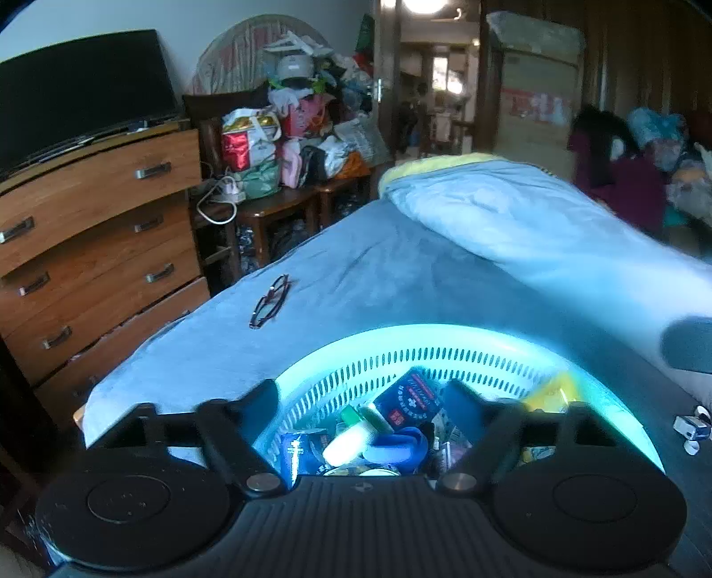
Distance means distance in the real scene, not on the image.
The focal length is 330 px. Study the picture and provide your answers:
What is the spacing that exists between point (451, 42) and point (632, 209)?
94.79 inches

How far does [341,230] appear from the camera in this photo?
867mm

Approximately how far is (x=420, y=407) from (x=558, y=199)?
0.81m

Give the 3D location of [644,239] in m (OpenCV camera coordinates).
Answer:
(0.800, -0.180, 0.689)

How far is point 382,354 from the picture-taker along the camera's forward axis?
34.3 centimetres

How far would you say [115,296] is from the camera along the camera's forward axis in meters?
0.90

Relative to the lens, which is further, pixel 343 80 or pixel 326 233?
pixel 343 80

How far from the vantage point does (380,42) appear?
5.815 feet

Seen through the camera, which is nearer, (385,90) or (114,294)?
(114,294)

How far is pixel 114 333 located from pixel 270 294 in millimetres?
791

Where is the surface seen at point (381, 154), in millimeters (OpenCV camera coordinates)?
(107, -957, 2008)

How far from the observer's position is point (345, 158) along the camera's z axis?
1.72 meters

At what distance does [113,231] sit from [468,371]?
107.5 cm

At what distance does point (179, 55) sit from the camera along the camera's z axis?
3.453ft

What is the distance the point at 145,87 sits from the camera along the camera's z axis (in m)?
0.90

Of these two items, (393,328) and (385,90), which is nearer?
(393,328)

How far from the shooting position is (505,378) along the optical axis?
35.5 centimetres
